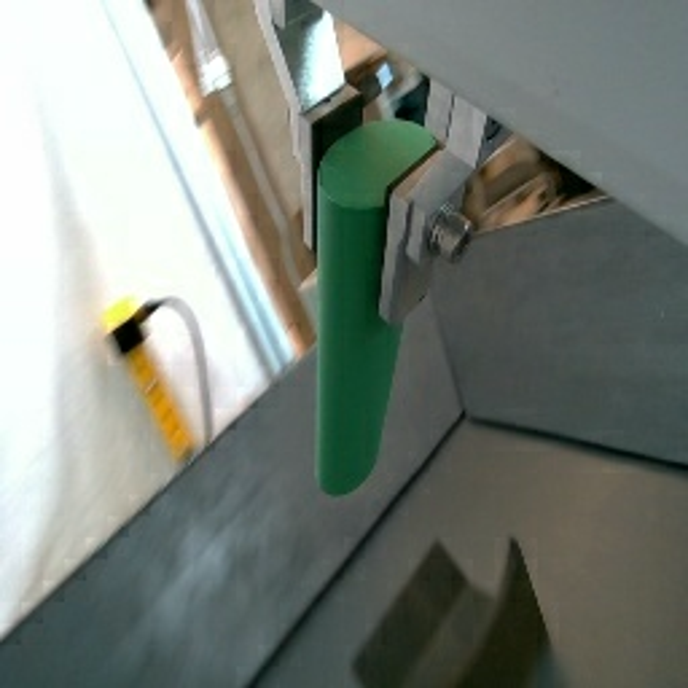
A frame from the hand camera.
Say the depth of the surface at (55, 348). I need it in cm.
about 54.6 cm
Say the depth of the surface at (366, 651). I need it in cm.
about 35.8 cm
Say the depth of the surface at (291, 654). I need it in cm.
about 44.7 cm
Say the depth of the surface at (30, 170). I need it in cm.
about 54.0 cm
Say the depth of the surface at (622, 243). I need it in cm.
about 44.4 cm
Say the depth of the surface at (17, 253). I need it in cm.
about 52.9 cm
